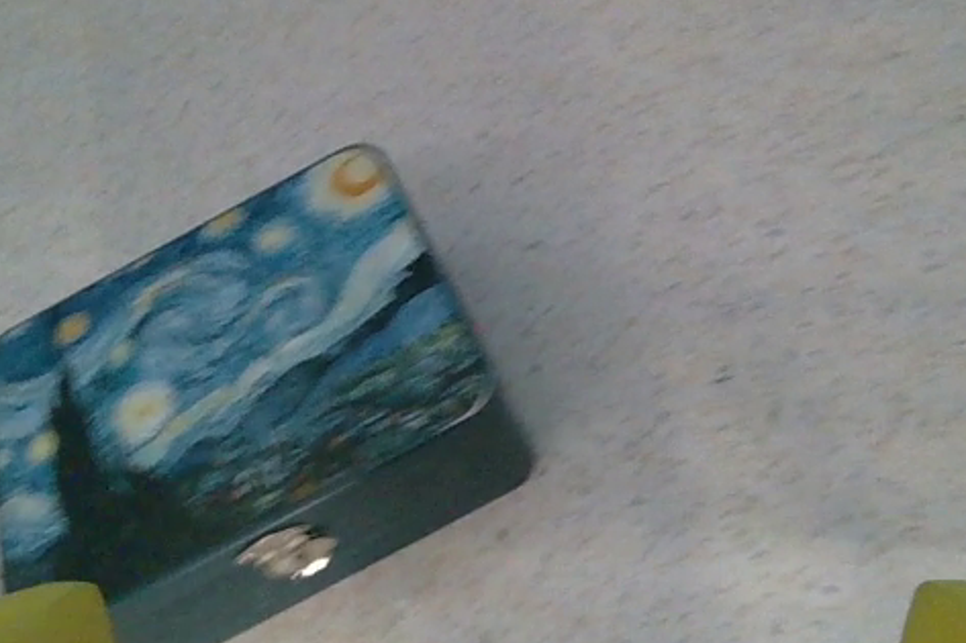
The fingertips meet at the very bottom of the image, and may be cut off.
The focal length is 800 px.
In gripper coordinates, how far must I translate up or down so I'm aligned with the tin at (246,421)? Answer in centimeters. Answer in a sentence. The gripper should go 7.0 cm down.
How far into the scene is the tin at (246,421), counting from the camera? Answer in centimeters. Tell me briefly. 26.0 cm or so.
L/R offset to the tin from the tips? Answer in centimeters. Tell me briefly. 8.2 cm to the left, roughly.
